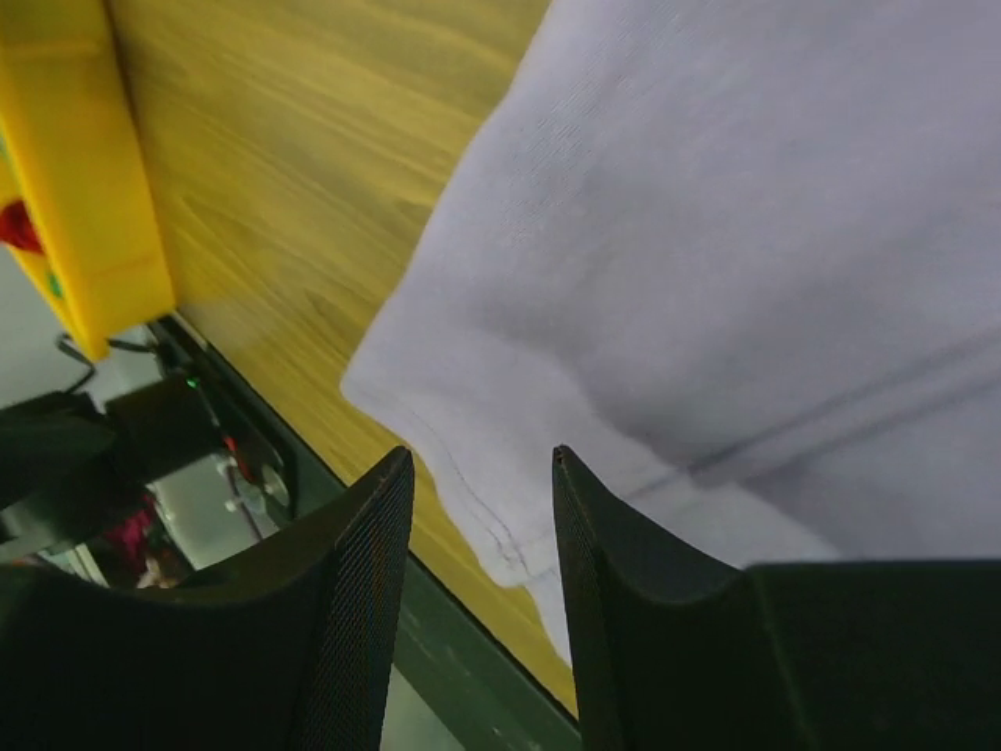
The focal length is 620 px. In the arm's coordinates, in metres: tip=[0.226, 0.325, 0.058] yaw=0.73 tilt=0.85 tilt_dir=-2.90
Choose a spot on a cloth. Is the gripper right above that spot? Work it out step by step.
Cloth: at (707, 262)
Spot straight below the gripper: (583, 398)
Error right in the picture ≈ 0.032 m
Error up in the picture ≈ 0.048 m
Picture right, in the arm's axes = (cos(yaw), sin(yaw)) = (cos(0.73), sin(0.73)) = (0.745, 0.667)
Picture up, in the arm's axes = (-sin(yaw), cos(yaw)) = (-0.667, 0.745)
Move = error right * picture right + error up * picture up = 0.032 * (0.745, 0.667) + 0.048 * (-0.667, 0.745) = (-0.008, 0.057) m
Goal = tip + move = (0.226, 0.325) + (-0.008, 0.057) = (0.218, 0.382) m
Length of the move = sqrt((-0.008)^2 + 0.057^2) = 0.058 m
Lined up (within 0.02 m)? 0.058 >= 0.02, so no
